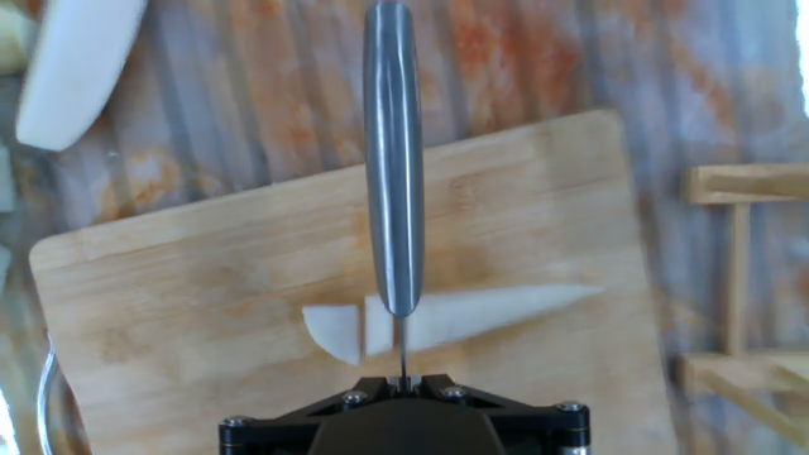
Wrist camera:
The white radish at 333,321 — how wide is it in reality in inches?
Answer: 1.0 inches
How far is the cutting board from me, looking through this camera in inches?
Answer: 12.7 inches
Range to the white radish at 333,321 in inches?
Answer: 12.6 inches
